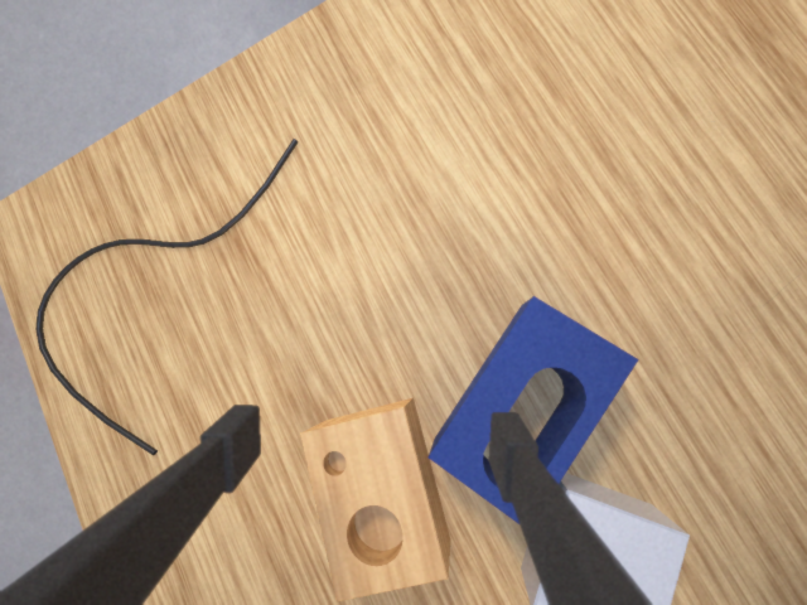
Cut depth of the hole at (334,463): 0.7 cm
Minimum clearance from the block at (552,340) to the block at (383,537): 0.5 cm
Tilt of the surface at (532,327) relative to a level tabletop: 0 deg
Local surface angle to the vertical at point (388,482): 90 deg
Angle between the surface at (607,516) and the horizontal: 1 deg
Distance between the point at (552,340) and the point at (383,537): 10.5 cm
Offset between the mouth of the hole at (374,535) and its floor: 1.2 cm
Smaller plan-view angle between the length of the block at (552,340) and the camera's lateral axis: 56 deg
